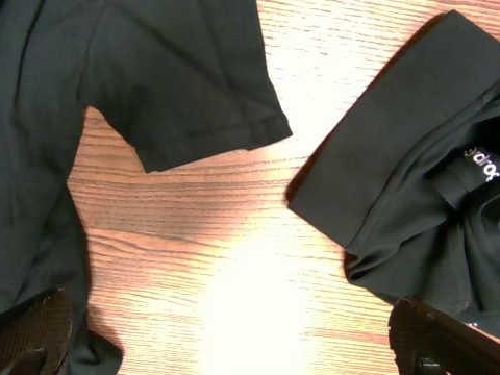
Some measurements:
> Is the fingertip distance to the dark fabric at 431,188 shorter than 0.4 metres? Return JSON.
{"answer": true}
